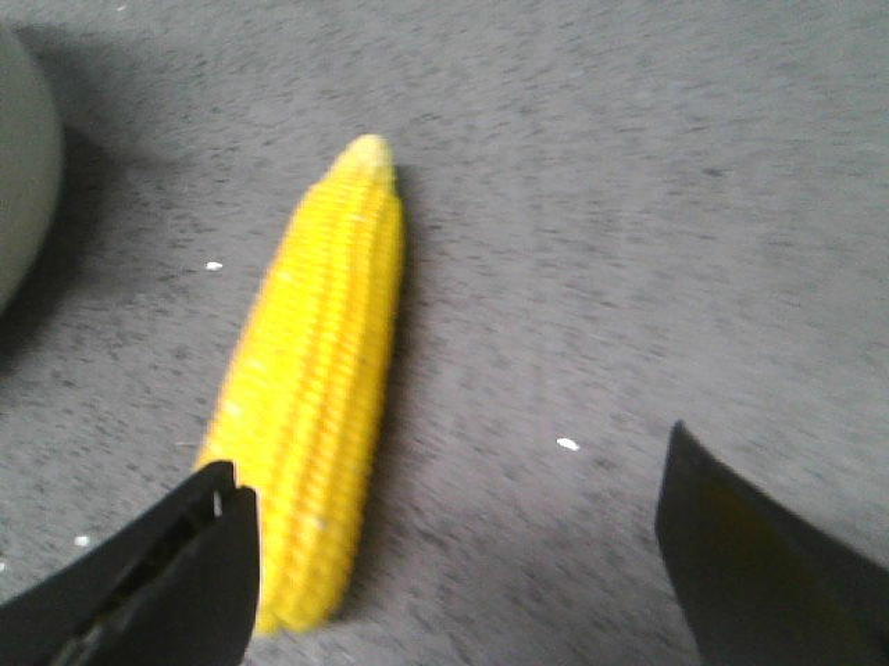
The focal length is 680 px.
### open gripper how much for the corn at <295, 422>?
50 mm.

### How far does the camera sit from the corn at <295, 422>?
203 mm.

